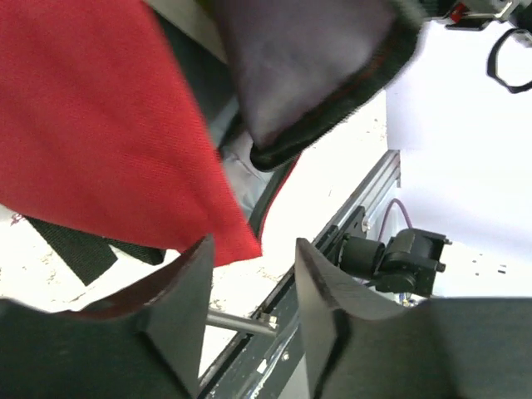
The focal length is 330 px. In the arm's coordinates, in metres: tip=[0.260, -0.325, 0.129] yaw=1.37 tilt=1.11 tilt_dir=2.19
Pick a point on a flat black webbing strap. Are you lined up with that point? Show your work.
Flat black webbing strap: pixel (78, 245)
Where the gripper would land if lowered vertically: (226, 239)
Error right in the picture ≈ -0.027 m
Error up in the picture ≈ -0.015 m
Picture right, in the arm's axes = (cos(yaw), sin(yaw)) = (cos(1.37), sin(1.37)) = (0.199, 0.980)
Picture up, in the arm's axes = (-sin(yaw), cos(yaw)) = (-0.980, 0.199)
Move = error right · picture right + error up · picture up = -0.027 · (0.199, 0.980) + (-0.015) · (-0.980, 0.199) = (0.009, -0.029) m
New position = tip + move = (0.260, -0.325) + (0.009, -0.029) = (0.269, -0.354) m
Length of the move = √(0.009² + (-0.029)²) = 0.030 m
Lined up (within 0.02 m)? 0.030 ≥ 0.02, so no
